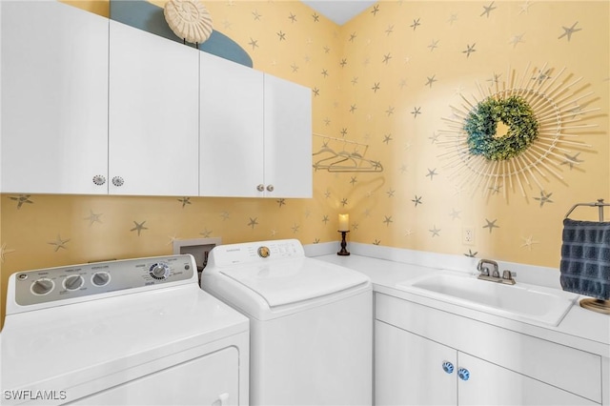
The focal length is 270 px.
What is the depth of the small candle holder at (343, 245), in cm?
229.1
